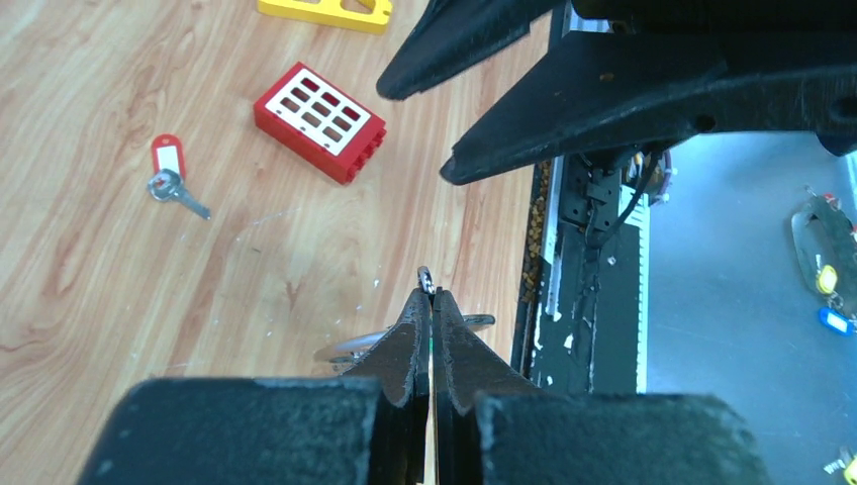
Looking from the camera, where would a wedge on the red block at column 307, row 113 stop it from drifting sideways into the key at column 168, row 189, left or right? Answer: left
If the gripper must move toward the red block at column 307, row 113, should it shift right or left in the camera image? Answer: left
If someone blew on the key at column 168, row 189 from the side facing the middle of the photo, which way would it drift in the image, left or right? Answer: left
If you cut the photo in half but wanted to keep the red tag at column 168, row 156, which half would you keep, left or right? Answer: left
